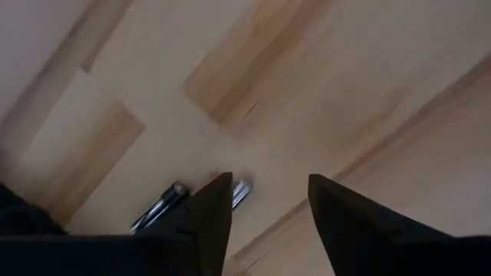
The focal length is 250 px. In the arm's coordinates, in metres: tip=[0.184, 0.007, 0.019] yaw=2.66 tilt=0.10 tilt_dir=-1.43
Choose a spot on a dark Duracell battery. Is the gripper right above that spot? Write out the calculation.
Dark Duracell battery: at (176, 194)
Going straight down, the gripper lands at: (268, 160)
Offset right in the image ≈ -0.055 m
Offset up in the image ≈ -0.023 m
Image right, in the arm's axes = (cos(yaw), sin(yaw)) = (cos(2.66), sin(2.66)) = (-0.886, 0.463)
Image up, in the arm's axes = (-sin(yaw), cos(yaw)) = (-0.463, -0.886)
Move = offset right · image right + offset up · image up = -0.055 · (-0.886, 0.463) + (-0.023) · (-0.463, -0.886) = (0.059, -0.005) m
New position = tip + move = (0.184, 0.007) + (0.059, -0.005) = (0.243, 0.002) m
Length of the move = √(0.059² + (-0.005)²) = 0.059 m
Lined up (within 0.02 m)? 0.059 ≥ 0.02, so no
